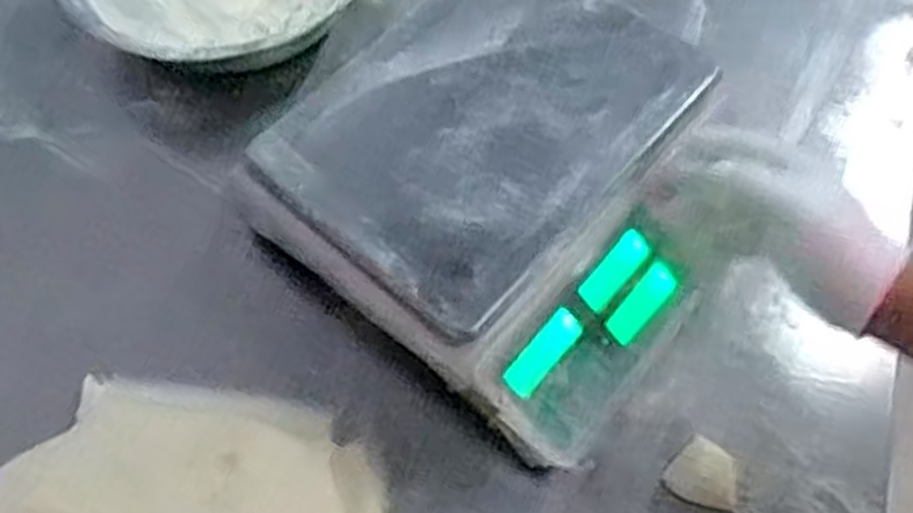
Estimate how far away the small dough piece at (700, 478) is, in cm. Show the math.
Endpoints: (666, 465), (738, 501)
Real span: about 5.7 cm
Apparent span = sqrt((738 - 666)^2 + (501 - 465)^2) = 80 px
Focal length: about 880 px
Depth = focal length * real span / apparent span = 880 * 5.7 / 80 = 62.7 cm
